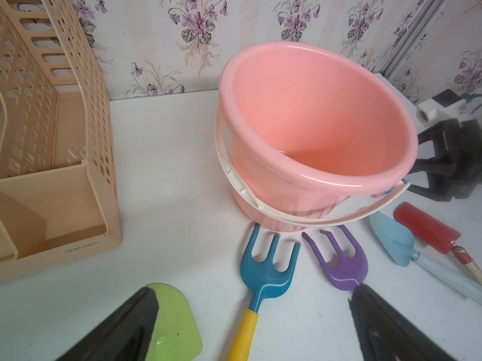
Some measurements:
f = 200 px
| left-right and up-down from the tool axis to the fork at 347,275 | right 0.13 meters, down 0.16 meters |
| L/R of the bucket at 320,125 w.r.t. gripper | right |
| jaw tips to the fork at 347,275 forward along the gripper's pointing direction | 0.14 meters |
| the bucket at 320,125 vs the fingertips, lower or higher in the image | higher |
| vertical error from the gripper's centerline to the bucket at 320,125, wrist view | up 0.01 meters |
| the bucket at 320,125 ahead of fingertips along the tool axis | 0.27 meters |
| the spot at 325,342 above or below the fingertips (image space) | below |
